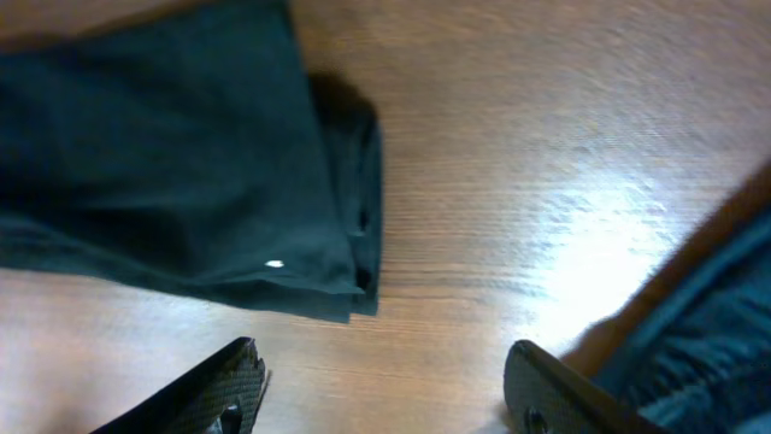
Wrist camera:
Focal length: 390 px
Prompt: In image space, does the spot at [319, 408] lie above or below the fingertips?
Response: The spot at [319, 408] appears below the fingertips in the photo.

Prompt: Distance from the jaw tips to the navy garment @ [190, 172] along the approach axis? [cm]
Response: I'd say 12 cm.

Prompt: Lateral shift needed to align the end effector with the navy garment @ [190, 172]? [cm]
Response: Close to 10 cm to the left.

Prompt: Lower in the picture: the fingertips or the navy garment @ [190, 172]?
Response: In the picture, the fingertips appear lower than the navy garment @ [190, 172].

